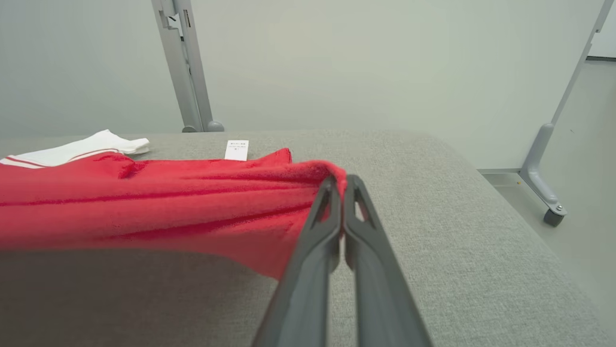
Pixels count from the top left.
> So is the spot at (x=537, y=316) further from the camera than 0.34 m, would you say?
No.
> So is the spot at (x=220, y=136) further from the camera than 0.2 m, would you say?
Yes.
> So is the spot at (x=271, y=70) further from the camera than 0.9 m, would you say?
No.
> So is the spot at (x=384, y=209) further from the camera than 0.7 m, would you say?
No.
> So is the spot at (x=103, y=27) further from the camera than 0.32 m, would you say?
Yes.
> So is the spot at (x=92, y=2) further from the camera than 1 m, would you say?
No.
